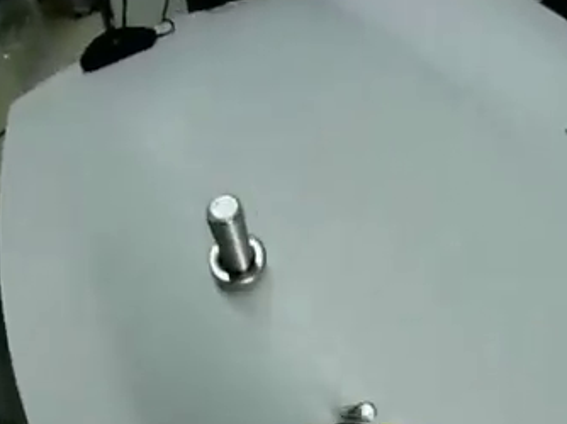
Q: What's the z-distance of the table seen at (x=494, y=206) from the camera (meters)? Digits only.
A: 0.256
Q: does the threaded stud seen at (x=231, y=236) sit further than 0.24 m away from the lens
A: no
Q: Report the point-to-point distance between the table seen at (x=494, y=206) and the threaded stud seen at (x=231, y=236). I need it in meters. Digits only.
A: 0.210
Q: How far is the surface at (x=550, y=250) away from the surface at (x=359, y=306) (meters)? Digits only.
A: 0.171
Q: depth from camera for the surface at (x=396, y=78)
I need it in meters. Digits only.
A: 0.361
